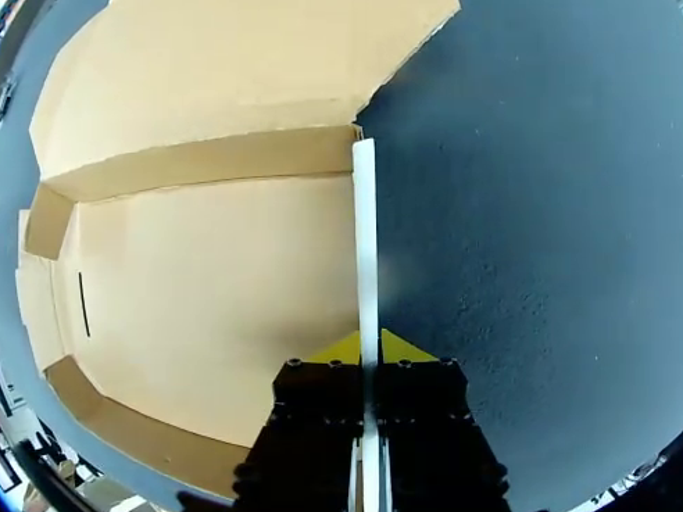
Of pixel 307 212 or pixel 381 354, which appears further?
pixel 307 212

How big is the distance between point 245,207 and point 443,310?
0.306ft

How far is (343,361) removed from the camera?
86 mm

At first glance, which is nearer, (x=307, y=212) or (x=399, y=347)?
(x=399, y=347)

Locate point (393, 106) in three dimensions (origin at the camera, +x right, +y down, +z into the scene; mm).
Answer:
(21, -63, 111)

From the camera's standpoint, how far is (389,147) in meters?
0.11

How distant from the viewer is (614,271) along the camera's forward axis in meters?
0.10

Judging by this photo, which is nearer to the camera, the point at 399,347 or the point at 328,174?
the point at 399,347

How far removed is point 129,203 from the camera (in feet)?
0.42

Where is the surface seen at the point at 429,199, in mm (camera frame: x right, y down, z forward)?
(35, -23, 112)

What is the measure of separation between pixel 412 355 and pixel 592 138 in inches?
5.45

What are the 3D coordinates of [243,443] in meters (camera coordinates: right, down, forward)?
(-0.055, 0.101, 0.127)

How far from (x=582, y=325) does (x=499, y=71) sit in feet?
0.44

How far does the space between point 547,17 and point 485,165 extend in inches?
4.64

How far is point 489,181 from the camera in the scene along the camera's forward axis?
108 mm

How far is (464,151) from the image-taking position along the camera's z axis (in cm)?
10.9

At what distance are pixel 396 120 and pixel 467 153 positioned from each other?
0.03 m

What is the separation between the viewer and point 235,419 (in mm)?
127

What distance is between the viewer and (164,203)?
123 millimetres

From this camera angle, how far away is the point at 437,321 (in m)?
0.11

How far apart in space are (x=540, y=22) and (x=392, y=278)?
0.17m
